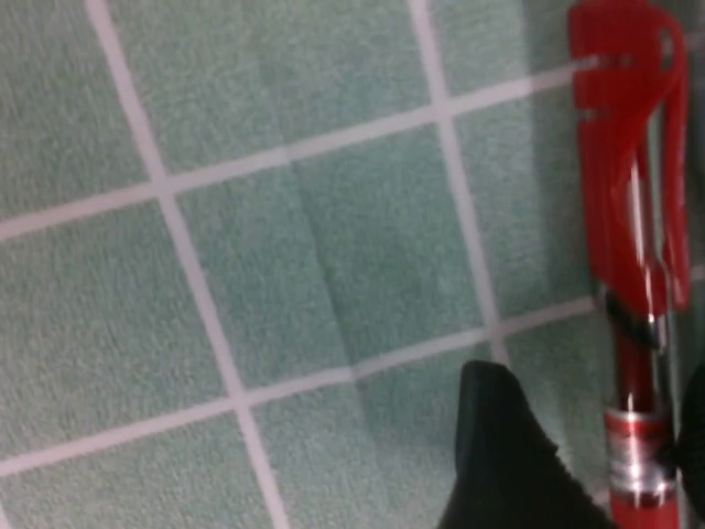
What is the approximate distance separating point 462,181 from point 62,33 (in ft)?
0.27

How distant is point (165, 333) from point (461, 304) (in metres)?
0.06

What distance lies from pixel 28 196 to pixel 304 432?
0.07 m

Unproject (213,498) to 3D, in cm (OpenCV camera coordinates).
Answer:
(-3.1, 5.1, 15.0)

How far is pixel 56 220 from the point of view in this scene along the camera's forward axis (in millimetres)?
136

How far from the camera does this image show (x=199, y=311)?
0.14 m

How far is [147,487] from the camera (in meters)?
0.15

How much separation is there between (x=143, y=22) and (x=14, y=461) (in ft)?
0.31

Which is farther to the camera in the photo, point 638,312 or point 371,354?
point 371,354

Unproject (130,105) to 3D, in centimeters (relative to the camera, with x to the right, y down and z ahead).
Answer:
(-4.4, -3.2, 13.2)

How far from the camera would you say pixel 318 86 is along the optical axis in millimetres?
134

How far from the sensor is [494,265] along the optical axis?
0.14 metres

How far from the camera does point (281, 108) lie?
13.4 cm

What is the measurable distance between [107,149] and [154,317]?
0.04m

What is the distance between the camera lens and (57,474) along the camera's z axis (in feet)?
0.48

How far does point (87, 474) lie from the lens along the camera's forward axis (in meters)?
0.15

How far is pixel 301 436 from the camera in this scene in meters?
0.15

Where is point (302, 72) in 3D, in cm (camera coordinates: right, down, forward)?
(-1.0, -3.9, 13.3)

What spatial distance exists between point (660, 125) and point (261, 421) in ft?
0.32
